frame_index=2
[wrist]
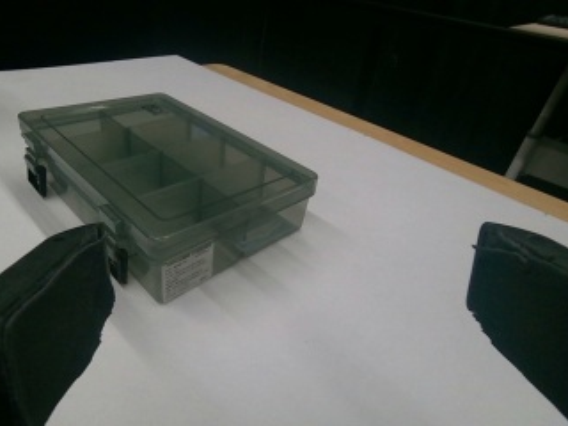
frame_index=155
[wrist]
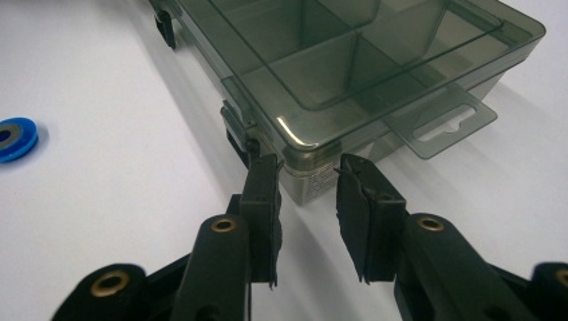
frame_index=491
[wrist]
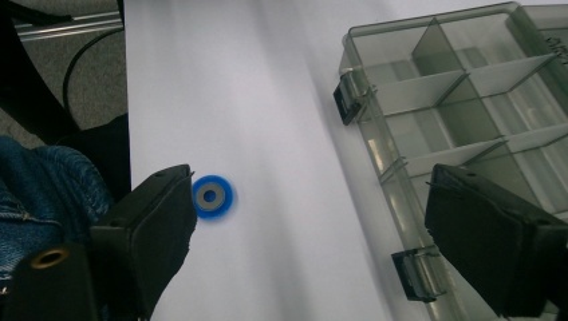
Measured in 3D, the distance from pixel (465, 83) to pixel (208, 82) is 0.2m.
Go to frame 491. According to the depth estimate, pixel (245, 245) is 0.2m from the camera.
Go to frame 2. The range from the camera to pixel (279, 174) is 0.3m.
